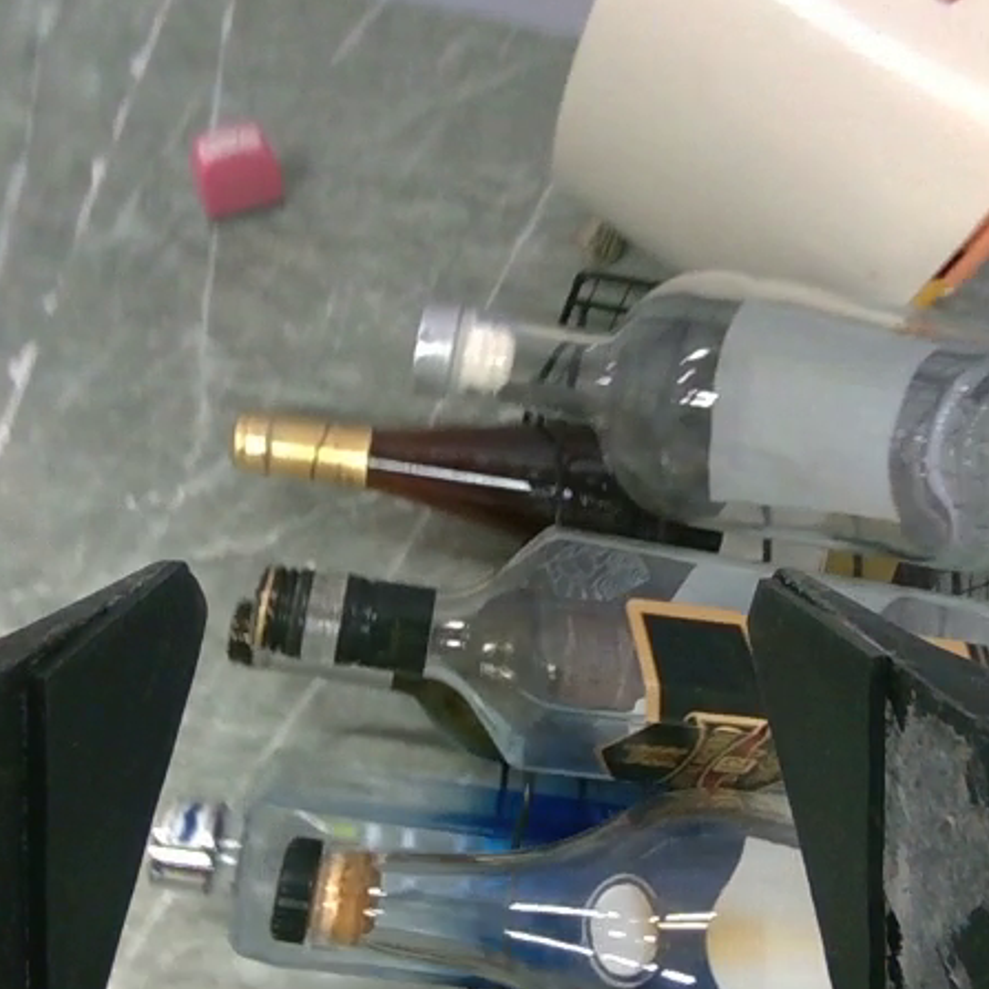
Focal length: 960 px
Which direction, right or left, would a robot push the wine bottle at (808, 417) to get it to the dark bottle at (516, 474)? Left
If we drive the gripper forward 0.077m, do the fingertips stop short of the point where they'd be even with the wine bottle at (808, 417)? Yes
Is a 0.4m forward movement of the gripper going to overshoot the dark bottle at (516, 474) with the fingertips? Yes
